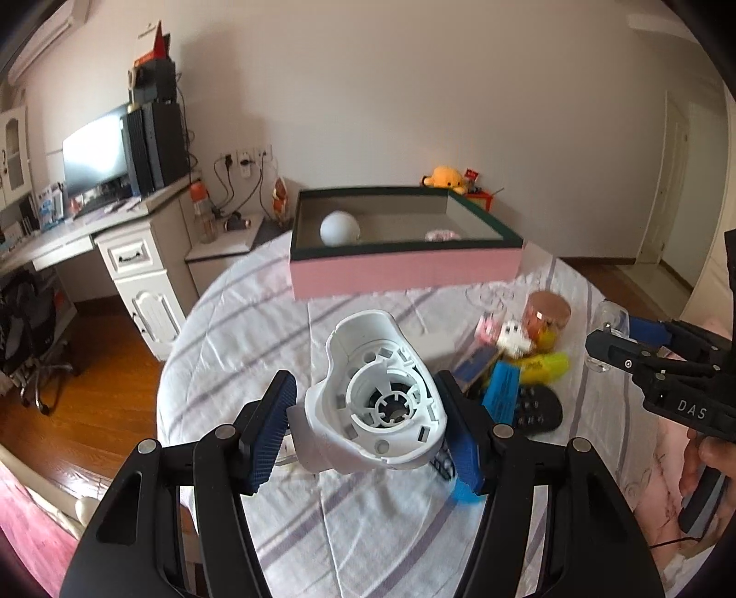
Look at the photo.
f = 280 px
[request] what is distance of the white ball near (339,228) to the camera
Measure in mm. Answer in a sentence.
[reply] From the lens, the white ball near (339,228) is about 301mm away.
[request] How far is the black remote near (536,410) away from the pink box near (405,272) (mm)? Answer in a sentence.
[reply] distance from the black remote near (536,410) to the pink box near (405,272) is roughly 190mm
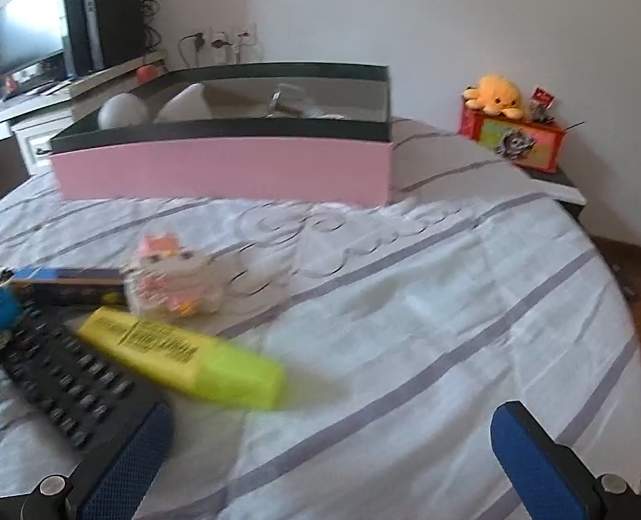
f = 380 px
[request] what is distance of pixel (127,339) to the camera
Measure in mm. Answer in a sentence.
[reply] From the lens, pixel (127,339) is about 145mm away.
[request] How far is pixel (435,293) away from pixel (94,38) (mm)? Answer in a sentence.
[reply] distance from pixel (435,293) to pixel (94,38) is roughly 1250mm
